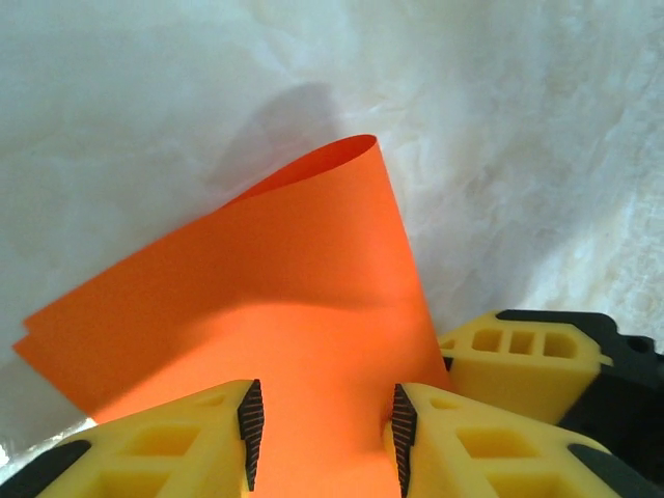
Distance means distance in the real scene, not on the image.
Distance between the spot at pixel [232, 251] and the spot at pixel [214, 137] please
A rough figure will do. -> 3 centimeters
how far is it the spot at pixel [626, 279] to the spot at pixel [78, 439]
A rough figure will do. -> 37 centimeters
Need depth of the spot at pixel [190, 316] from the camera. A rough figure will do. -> 10 centimeters
